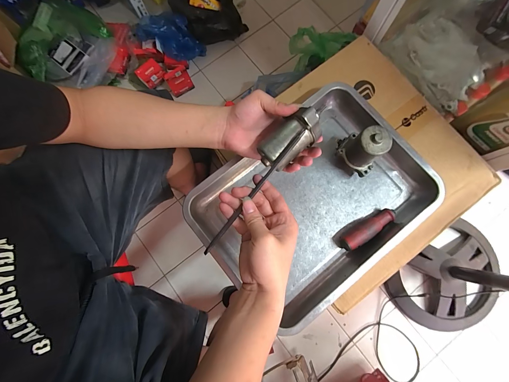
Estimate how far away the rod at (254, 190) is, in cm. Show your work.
Edge pixels: (304, 129), (204, 253)
Real size ≈ 21.8 cm
Size in pixels = √((304 - 204)² + (253 - 129)²) = 159 px
Focal length ≈ 240 px
Depth = focal length · real size / size in pixels = 240 · 21.8 / 159 = 32.9 cm
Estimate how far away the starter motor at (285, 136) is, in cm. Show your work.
Edge pixels: (261, 161), (318, 115)
Real size ≈ 10.7 cm
Size in pixels = √((318 - 261)² + (161 - 115)²) = 73 px
Depth = focal length · real size / size in pixels = 240 · 10.7 / 73 = 35.2 cm
